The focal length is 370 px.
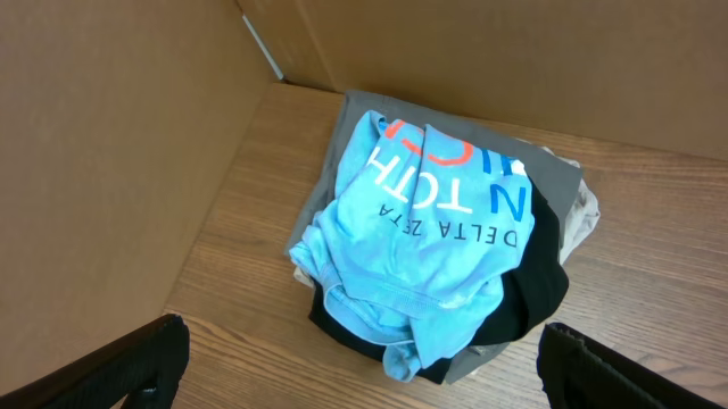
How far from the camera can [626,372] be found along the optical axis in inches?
2.65

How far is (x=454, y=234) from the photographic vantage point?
31.8 cm

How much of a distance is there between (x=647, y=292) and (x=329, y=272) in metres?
0.36

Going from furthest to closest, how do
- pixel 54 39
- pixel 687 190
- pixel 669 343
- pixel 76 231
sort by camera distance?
pixel 687 190 > pixel 669 343 > pixel 76 231 > pixel 54 39

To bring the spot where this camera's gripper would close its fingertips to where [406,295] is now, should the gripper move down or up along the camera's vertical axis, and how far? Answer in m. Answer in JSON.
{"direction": "down", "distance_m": 0.043}

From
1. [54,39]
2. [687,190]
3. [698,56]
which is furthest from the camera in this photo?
[687,190]

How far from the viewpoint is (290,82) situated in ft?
2.00

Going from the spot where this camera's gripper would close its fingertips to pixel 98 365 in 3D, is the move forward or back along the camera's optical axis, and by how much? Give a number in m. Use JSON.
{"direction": "back", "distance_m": 0.030}

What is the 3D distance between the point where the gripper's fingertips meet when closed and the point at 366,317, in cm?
23.7

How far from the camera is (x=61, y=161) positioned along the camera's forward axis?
1.106 ft

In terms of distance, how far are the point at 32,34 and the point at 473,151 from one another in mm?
383

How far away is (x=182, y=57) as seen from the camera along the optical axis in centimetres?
43.2

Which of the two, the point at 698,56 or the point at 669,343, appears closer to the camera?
the point at 698,56

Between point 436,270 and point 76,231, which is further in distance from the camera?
point 76,231

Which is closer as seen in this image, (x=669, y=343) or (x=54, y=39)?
(x=54, y=39)

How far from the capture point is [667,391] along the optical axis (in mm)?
61

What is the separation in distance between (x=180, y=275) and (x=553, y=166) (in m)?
0.50

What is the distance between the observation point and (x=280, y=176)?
0.55 metres

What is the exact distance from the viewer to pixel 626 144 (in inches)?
18.93

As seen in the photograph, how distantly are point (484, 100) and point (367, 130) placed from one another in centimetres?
19.0

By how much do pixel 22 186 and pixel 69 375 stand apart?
35.2 cm

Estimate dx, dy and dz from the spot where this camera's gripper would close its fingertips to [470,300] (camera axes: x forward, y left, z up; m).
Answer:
(0.209, -0.087, -0.044)

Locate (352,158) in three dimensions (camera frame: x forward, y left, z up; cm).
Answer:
(37.8, 1.4, 4.8)

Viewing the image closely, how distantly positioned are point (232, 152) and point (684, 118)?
1.897 feet

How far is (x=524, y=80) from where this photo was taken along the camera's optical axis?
42.3 centimetres

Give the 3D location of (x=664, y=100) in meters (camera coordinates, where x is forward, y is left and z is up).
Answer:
(0.389, -0.319, 0.112)

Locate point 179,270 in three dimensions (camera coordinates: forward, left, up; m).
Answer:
(0.515, 0.261, -0.091)
